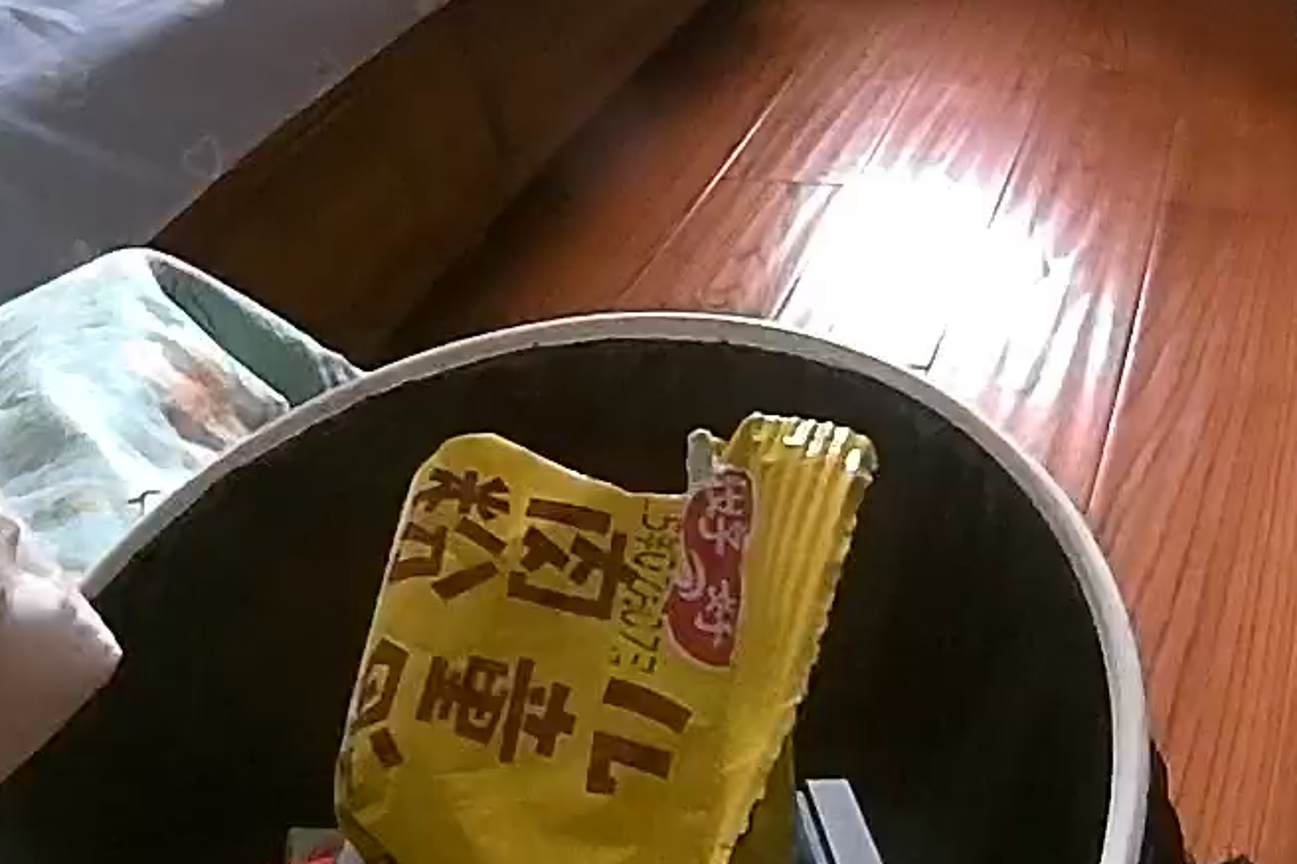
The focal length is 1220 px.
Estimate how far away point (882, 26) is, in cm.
155.9
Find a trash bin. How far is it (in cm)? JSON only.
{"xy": [971, 694], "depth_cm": 20.8}
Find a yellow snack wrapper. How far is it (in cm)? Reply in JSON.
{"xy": [566, 748], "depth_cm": 10.2}
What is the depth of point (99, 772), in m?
0.22
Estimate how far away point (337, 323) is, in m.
1.10
